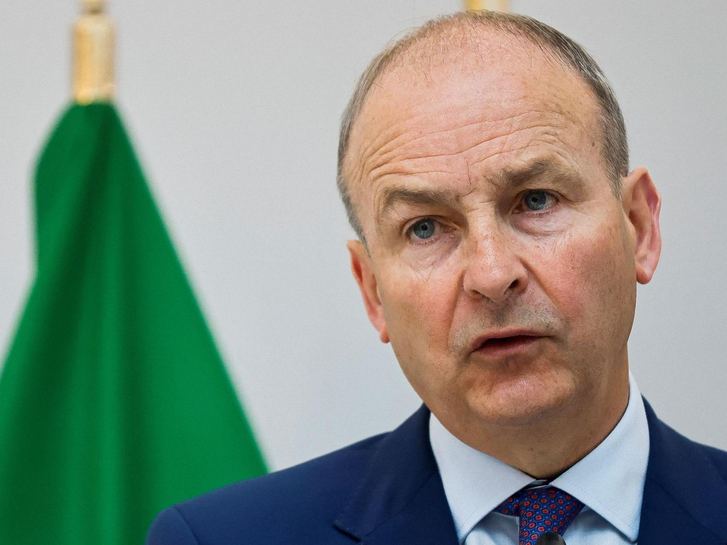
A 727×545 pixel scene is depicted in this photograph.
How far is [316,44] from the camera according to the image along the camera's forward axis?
5624 millimetres

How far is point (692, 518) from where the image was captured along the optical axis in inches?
120

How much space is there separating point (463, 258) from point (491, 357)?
0.16 meters

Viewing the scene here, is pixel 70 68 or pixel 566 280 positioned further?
pixel 70 68

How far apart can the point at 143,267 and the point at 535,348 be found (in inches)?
75.3

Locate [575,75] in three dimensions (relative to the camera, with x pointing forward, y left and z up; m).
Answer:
(3.19, -0.35, 0.32)

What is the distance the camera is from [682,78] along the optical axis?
5.27 meters

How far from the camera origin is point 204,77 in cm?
559

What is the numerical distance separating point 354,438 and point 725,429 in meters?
1.02

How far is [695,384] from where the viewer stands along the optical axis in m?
5.11

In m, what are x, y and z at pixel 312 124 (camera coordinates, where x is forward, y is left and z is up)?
(5.54, 0.15, 0.42)

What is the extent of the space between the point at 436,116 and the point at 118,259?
5.37 ft

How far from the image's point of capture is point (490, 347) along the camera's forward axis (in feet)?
9.42

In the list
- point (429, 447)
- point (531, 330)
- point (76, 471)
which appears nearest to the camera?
point (531, 330)

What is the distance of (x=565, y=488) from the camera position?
304 cm

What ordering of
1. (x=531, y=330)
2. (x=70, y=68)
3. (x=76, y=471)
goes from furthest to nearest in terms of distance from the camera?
(x=70, y=68) > (x=76, y=471) > (x=531, y=330)

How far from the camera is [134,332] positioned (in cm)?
448

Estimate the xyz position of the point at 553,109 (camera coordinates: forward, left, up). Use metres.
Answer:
(3.05, -0.30, 0.25)

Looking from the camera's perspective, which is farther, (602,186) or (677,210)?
(677,210)

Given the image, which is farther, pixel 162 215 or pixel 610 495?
pixel 162 215

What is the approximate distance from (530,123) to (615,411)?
1.75 feet

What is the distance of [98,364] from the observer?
436cm

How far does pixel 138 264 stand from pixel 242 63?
116 cm
